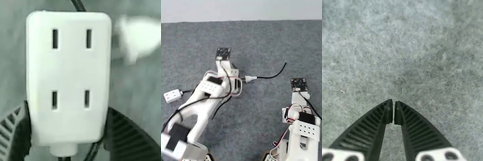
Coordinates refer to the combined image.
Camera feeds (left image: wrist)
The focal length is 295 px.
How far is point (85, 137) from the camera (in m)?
0.111
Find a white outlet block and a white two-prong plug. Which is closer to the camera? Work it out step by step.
White outlet block: pixel (68, 84), depth ≈ 11.0 cm
White two-prong plug: pixel (154, 31), depth ≈ 16.0 cm
Comparison: 11.0 < 16.0
Closer to the camera: white outlet block
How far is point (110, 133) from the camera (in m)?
0.104
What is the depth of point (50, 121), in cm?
11.0
